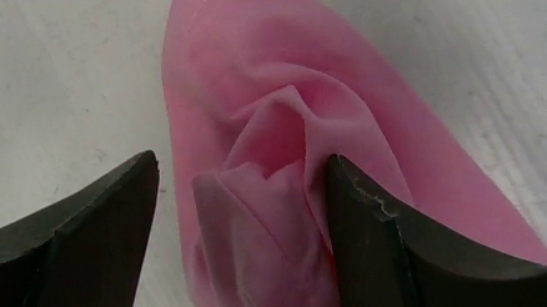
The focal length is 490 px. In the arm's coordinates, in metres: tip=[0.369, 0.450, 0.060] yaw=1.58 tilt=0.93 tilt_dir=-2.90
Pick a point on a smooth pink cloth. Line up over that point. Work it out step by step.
Smooth pink cloth: at (276, 87)
Spot straight below the gripper: (240, 165)
Error right in the image ≈ 0.007 m
Error up in the image ≈ 0.024 m
Image right, in the arm's axes = (cos(yaw), sin(yaw)) = (cos(1.58), sin(1.58)) = (-0.009, 1.000)
Image up, in the arm's axes = (-sin(yaw), cos(yaw)) = (-1.000, -0.009)
Move = error right · image right + error up · image up = 0.007 · (-0.009, 1.000) + 0.024 · (-1.000, -0.009) = (-0.024, 0.007) m
Target = tip + move = (0.369, 0.450) + (-0.024, 0.007) = (0.345, 0.457) m
Distance to move = √((-0.024)² + 0.007²) = 0.025 m
Lined up before the move (within 0.02 m)? 0.025 ≥ 0.02, so no
